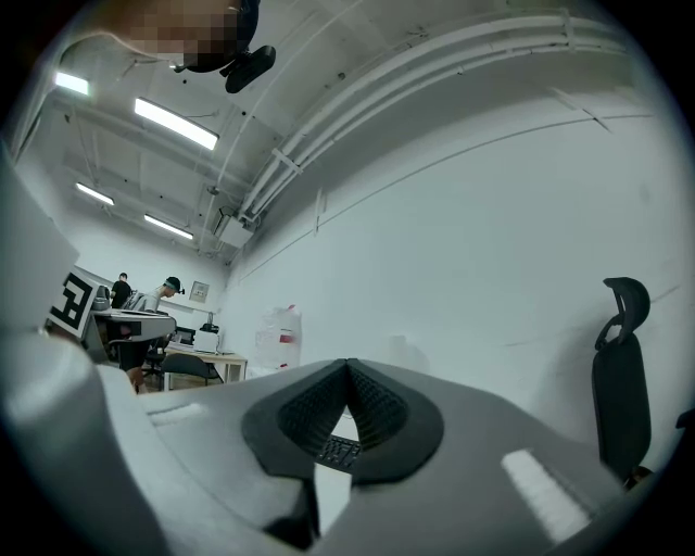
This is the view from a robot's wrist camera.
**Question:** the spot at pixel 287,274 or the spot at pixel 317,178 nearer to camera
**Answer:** The spot at pixel 287,274

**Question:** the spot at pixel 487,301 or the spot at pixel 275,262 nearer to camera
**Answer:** The spot at pixel 487,301

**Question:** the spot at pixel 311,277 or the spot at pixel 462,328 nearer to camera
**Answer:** The spot at pixel 462,328

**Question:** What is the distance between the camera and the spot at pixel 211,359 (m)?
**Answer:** Approximately 1.46m

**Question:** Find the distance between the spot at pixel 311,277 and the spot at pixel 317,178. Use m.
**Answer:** Approximately 1.48m

